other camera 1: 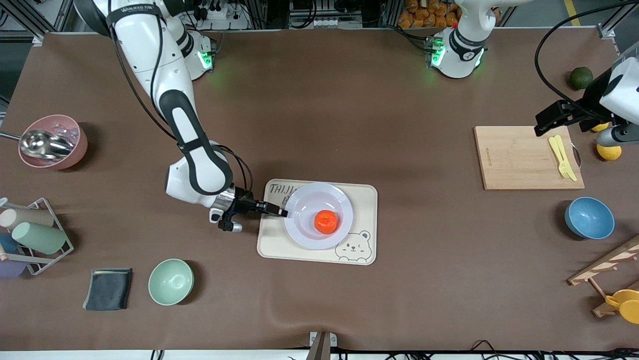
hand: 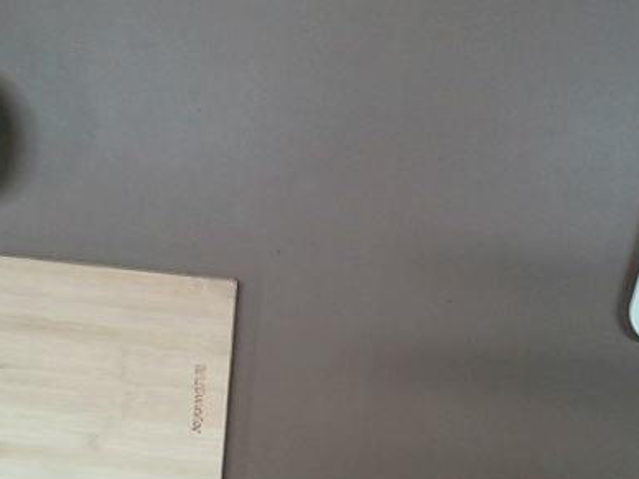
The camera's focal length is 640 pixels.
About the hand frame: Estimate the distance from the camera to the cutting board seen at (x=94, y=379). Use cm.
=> About 60.1cm.
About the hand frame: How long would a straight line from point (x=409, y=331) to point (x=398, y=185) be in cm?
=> Estimated: 13.9cm.
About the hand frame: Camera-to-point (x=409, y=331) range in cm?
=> Somewhere near 60.6cm.
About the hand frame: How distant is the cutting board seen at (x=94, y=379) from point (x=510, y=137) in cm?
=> Around 45.1cm.
